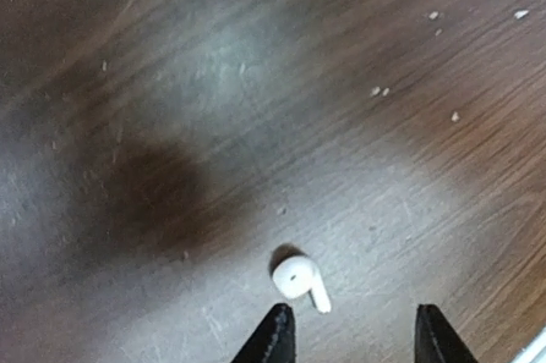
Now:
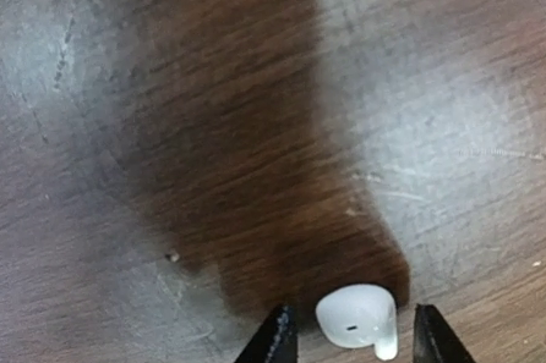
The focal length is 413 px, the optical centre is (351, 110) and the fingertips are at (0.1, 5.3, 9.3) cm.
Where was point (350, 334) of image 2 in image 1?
[293, 284]
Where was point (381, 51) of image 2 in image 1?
[279, 125]
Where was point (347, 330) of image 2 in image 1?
[290, 281]
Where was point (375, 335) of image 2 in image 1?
[311, 284]
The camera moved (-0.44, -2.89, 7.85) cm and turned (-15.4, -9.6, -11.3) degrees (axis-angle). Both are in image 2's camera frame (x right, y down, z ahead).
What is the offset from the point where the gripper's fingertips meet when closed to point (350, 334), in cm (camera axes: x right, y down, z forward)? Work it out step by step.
Match in image 1: (293, 284)
Lens distortion: large, but it has little effect on this depth
Corrected for the turn = (293, 284) rotated by (15.4, 9.6, 11.3) degrees = (344, 156)
Shift in y = 156 − 334 = -178 px
Pixels from centre = 156 − 110 = 46 px
Depth = (focal length × move down − pixels from centre × move ahead) / shift = (413 × (-2.89) − 46 × 7.85) / (-178) = (-1193.57 − 361.1) / (-178) = -1554.67 / (-178) = 8.7 cm
Right of the camera ≈ 0.0 cm
Down from the camera ≈ 5.3 cm
From the fingertips = (right, down, depth) − fingertips = (0.0, 5.3, 8.7) − (0.1, 5.3, 9.3) = (-0.1, 0.0, -0.6) cm
Between the fingers? yes
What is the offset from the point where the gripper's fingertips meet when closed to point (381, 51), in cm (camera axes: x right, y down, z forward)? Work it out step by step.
Match in image 1: (279, 125)
Lens distortion: small
Corrected for the turn = (279, 125) rotated by (15.4, 9.6, 11.3) degrees = (357, 5)
Shift in y = 5 − 51 = -46 px
Pixels from centre = 5 − 110 = -105 px
Depth = (focal length × move down − pixels from centre × move ahead) / shift = (413 × (-2.89) − (-105) × 7.85) / (-46) = (-1193.57 − (-824.25)) / (-46) = -369.32 / (-46) = 8.0 cm
Right of the camera = (x − centre x) × depth / focal length = (381 − 351) × 8.0 / 413 = 0.6 cm
Down from the camera = (y − centre y) × depth / focal length = (51 − 110) × 8.0 / 413 = -1.1 cm
From the fingertips = (right, down, depth) − fingertips = (0.6, -1.1, 8.0) − (0.1, 5.3, 9.3) = (0.5, -6.4, -1.3) cm
Between the fingers? no
